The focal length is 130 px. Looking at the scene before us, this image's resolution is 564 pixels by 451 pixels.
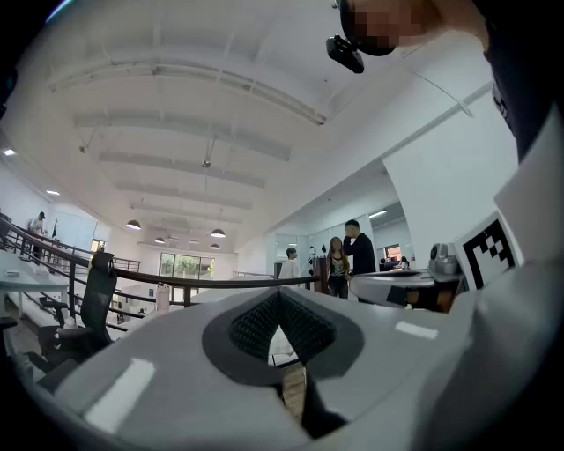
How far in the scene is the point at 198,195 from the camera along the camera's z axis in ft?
10.503

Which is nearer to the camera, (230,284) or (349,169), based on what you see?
(230,284)

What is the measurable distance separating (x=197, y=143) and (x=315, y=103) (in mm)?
1979

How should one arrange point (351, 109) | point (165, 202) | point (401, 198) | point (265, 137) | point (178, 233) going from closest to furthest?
point (401, 198) < point (351, 109) < point (265, 137) < point (165, 202) < point (178, 233)

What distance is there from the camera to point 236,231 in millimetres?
5100

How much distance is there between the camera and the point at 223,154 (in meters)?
2.258

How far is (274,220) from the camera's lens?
291.8 cm

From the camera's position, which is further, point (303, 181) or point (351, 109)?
point (303, 181)

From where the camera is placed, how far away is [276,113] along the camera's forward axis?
1644 mm

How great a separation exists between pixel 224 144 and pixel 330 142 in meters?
1.765

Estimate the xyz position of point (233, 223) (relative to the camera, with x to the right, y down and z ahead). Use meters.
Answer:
(-1.694, 0.009, 4.619)

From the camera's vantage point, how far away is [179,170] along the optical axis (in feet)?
7.276

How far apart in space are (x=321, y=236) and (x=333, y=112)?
3.301 m

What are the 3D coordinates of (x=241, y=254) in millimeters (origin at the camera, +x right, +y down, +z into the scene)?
(-1467, 1135, 4677)

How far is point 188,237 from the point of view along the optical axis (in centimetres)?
449.6

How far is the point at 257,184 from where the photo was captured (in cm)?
316.8

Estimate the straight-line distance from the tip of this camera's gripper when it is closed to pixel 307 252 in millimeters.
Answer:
4592

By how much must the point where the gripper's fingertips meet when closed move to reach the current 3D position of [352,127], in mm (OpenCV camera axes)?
(911, -1286, 1265)

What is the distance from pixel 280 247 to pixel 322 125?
3543mm

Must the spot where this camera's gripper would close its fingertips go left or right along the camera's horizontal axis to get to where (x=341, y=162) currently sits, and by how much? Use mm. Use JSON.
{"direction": "right", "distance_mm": 782}

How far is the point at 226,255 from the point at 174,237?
83.49 inches

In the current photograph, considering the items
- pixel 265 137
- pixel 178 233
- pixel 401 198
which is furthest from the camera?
pixel 178 233

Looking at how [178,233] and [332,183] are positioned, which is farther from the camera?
[178,233]

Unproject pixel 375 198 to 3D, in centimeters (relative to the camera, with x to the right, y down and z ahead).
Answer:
(233.5, -60.5, 287.2)

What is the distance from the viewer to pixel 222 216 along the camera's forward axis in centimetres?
429.6

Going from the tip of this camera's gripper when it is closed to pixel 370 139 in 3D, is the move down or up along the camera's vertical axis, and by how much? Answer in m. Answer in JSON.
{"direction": "up", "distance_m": 1.004}

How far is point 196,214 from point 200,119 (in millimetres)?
3053
